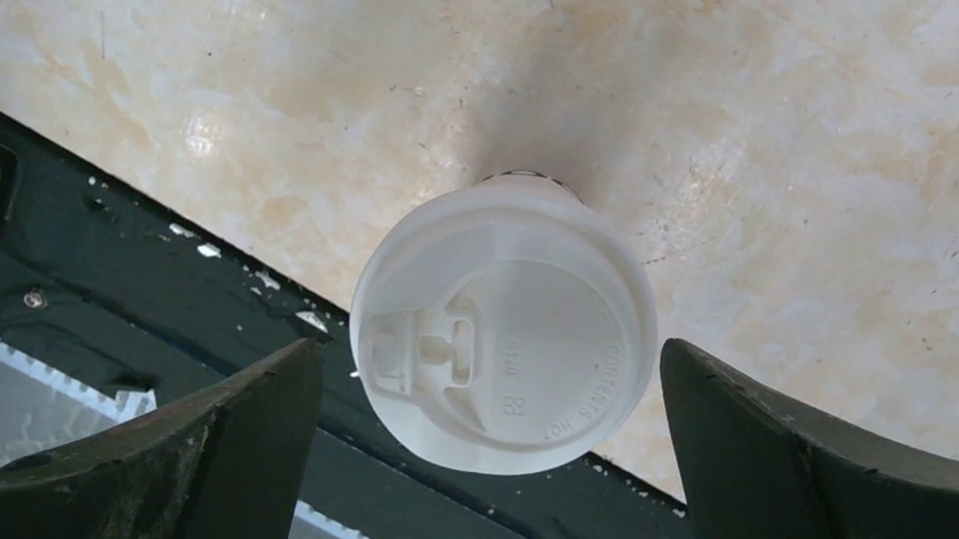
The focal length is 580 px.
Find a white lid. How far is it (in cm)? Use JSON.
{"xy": [504, 313], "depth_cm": 15.6}
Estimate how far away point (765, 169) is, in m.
0.252
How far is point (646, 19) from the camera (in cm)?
23.6
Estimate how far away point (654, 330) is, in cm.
16.3
